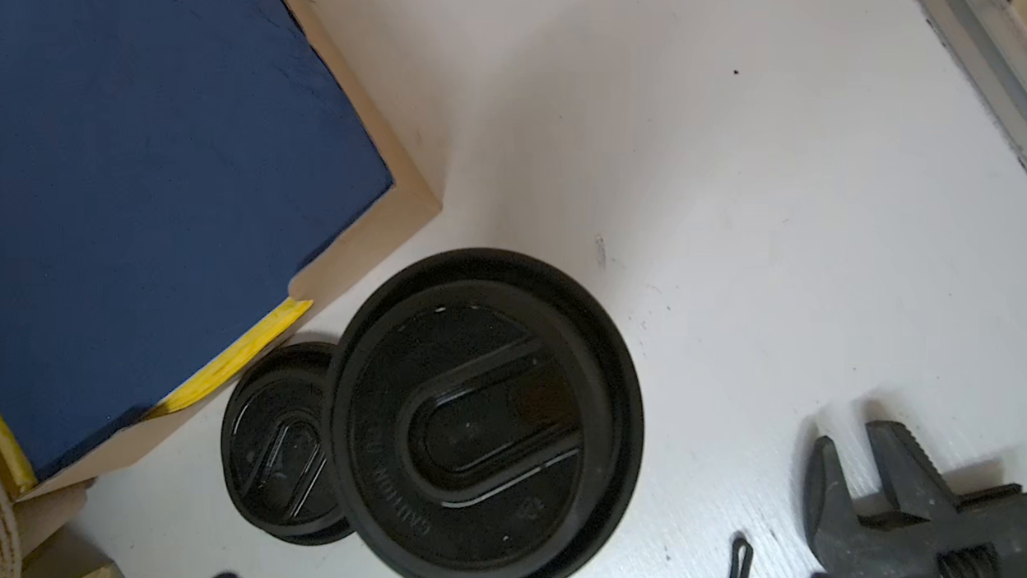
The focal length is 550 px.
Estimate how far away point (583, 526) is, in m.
0.14
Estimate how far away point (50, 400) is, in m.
0.23
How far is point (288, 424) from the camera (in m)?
0.26
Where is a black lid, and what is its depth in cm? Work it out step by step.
Location: (485, 400)
Endpoints: (329, 424), (641, 424)
Span in pixels = 641 - 329 = 312 px
Physical span ≈ 7.9 cm
Depth = focal length × physical span / span in pixels = 550 × 7.9 / 312 = 13.9 cm
